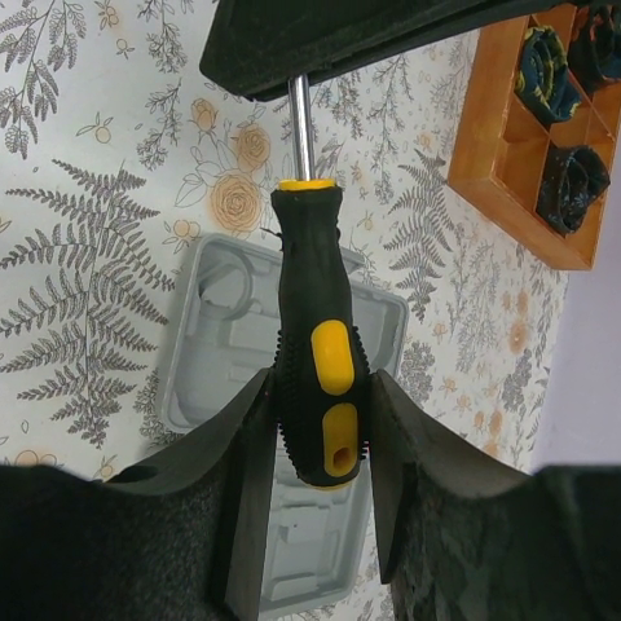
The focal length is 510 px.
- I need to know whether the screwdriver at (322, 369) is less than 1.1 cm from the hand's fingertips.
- Nope
